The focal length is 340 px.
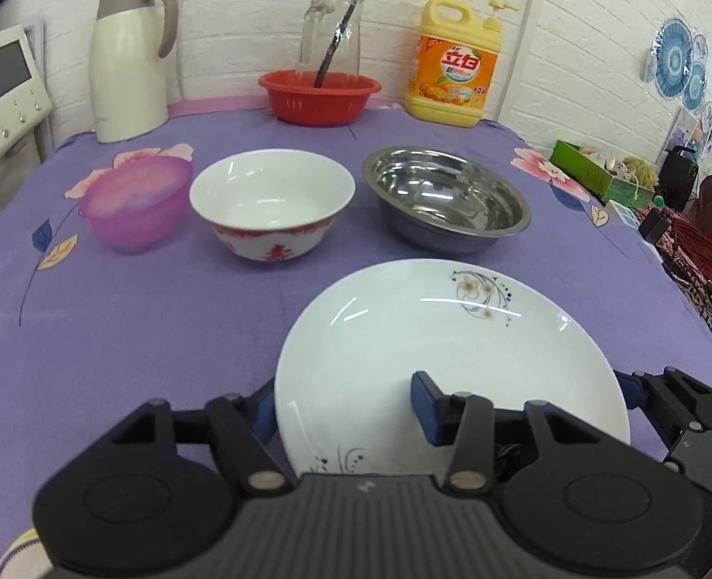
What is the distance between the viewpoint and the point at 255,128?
427 mm

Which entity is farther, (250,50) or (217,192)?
(250,50)

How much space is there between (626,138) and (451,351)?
1120 mm

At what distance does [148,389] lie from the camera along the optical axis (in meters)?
0.157

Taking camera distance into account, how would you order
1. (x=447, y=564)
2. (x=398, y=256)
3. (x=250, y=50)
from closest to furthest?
(x=447, y=564) → (x=398, y=256) → (x=250, y=50)

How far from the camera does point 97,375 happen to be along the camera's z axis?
0.155m

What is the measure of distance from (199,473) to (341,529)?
0.102 feet

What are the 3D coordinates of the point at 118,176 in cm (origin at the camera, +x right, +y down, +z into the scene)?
(-20.9, -9.9, 23.7)

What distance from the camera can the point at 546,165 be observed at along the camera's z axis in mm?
486

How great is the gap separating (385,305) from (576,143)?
36.56 inches

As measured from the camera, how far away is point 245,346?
18.7cm

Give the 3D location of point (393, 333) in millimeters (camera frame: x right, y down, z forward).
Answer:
(19, 23, 176)

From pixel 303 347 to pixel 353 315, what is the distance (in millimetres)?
34

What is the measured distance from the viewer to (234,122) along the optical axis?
0.441 meters

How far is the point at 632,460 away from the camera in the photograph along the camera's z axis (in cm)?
5.1

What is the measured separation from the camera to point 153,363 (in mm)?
169

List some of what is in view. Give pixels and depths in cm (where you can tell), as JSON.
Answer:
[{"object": "green box", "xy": [598, 170], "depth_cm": 63.1}, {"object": "red basket", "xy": [319, 95], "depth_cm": 39.5}, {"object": "pink plastic bowl", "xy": [137, 202]}, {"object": "steel bowl", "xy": [446, 197], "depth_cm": 29.7}, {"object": "glass jug", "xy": [331, 32]}, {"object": "yellow detergent bottle", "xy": [455, 58], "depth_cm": 45.7}]

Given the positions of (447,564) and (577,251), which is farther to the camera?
(577,251)
